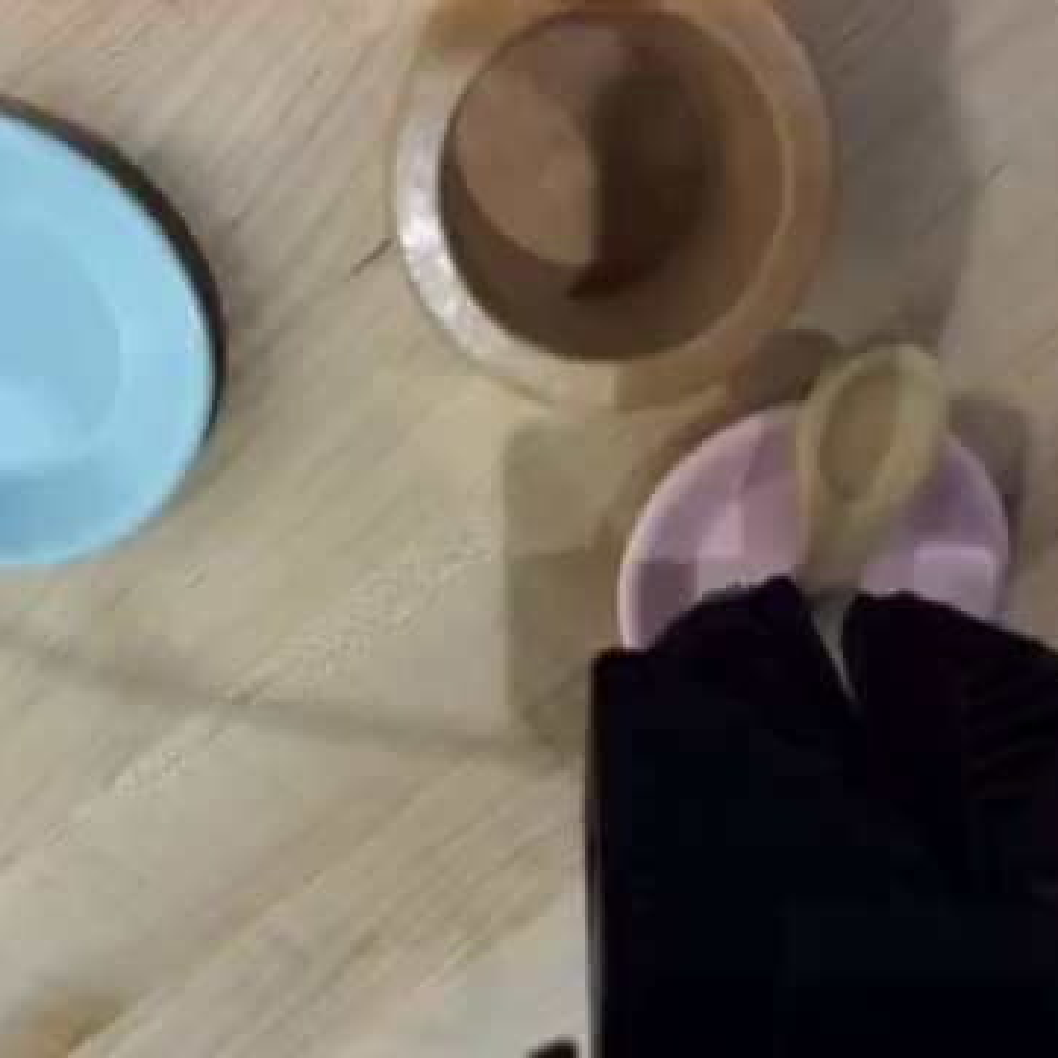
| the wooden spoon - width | 26 mm |
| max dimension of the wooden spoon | 42 mm |
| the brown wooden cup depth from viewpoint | 185 mm |
